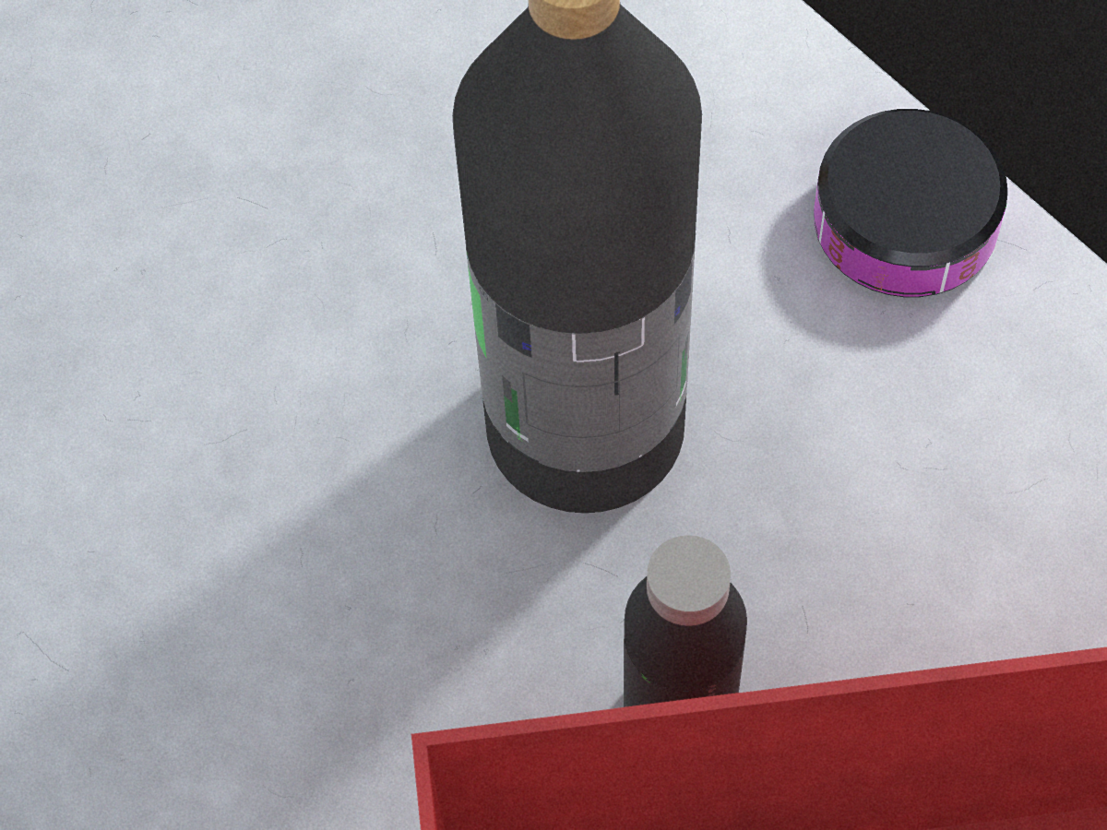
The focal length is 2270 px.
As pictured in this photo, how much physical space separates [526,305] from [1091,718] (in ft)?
0.832

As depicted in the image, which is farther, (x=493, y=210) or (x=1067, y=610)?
(x=1067, y=610)

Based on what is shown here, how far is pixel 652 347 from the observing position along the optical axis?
873 mm

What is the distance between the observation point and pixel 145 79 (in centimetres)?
109.7

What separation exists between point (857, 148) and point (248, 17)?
1.016 ft

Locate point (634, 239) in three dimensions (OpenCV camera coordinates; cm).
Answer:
(2.8, -6.2, 79.6)

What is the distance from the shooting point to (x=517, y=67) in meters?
0.757

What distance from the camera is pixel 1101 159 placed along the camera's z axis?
1.624m

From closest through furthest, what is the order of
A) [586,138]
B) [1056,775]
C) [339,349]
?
1. [586,138]
2. [1056,775]
3. [339,349]

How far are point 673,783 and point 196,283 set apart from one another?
1.183 ft

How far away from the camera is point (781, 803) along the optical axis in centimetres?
85.6

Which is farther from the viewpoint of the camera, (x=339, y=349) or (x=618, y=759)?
(x=339, y=349)

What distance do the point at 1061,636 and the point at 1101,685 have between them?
167mm

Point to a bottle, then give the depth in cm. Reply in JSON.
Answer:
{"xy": [684, 626], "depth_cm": 82.3}

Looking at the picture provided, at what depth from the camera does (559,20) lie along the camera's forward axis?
72.8 centimetres

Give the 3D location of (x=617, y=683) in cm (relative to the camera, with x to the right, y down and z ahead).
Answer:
(2.7, 11.2, 94.4)

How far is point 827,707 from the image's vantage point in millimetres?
770

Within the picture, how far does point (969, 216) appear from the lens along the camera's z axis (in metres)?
1.007
